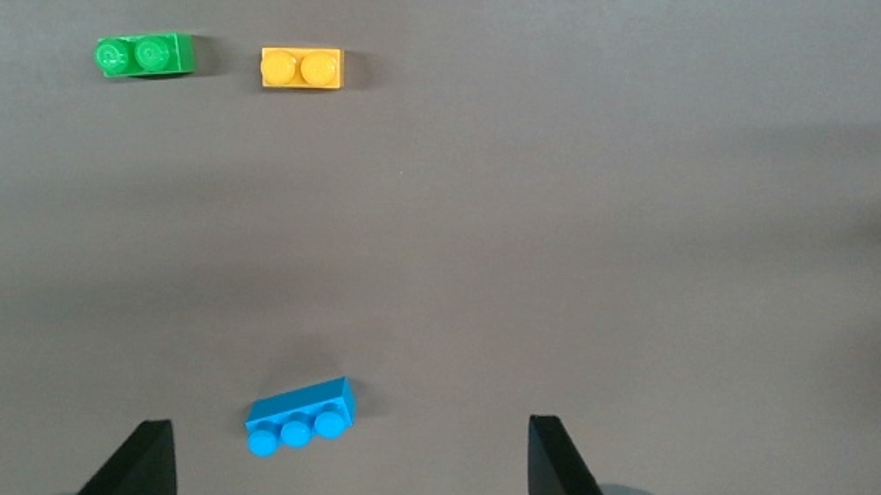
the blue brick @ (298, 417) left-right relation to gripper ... Left.
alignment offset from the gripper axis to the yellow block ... Left: 6.0 centimeters / up: 14.0 centimeters.
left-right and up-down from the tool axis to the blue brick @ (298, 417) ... Left: 7.6 centimeters / down: 16.8 centimeters.
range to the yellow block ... 46.9 centimeters.
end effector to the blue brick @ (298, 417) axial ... 37.0 centimeters.
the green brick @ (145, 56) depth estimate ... 45.7 centimeters.
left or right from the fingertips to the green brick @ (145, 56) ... Left.
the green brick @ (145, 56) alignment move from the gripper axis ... Left: 17.9 centimeters / up: 14.8 centimeters.
